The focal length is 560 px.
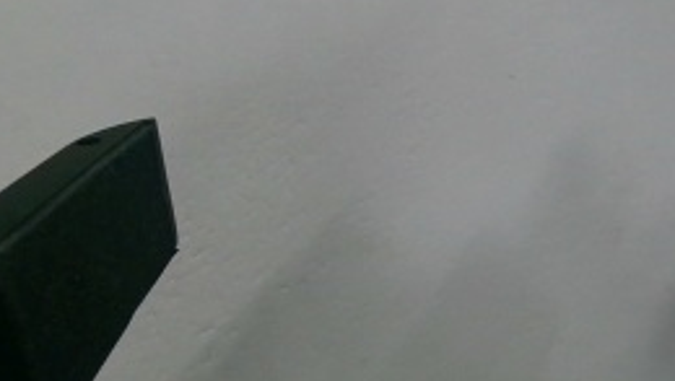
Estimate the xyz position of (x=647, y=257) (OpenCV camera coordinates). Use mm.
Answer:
(67, 15, 115)

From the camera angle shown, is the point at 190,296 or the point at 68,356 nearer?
the point at 68,356

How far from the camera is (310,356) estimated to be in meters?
0.119

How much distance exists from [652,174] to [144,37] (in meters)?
0.140

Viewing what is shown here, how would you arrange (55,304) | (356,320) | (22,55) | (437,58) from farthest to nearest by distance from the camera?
(22,55) → (437,58) → (356,320) → (55,304)

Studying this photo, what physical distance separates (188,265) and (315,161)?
0.037 m

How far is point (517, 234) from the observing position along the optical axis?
0.400ft

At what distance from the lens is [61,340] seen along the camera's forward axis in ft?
0.229

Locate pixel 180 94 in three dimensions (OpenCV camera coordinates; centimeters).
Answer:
(-4.1, -2.6, 15.3)

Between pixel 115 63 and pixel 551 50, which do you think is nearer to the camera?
pixel 551 50

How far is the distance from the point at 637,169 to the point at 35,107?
0.156m

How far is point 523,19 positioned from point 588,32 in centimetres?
1.7

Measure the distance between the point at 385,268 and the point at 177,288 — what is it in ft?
0.152

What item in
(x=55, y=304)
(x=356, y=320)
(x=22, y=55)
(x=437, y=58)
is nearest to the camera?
(x=55, y=304)

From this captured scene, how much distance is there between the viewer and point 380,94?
143 millimetres

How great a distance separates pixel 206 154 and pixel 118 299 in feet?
0.221

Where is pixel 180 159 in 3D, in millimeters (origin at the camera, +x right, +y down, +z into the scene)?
(-39, -8, 144)

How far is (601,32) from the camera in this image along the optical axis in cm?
14.0

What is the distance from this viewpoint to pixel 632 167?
0.407 ft

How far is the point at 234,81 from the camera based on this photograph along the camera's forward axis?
0.152m

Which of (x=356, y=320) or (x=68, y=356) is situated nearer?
(x=68, y=356)

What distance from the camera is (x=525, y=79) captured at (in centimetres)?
13.8

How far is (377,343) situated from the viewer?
0.118 meters
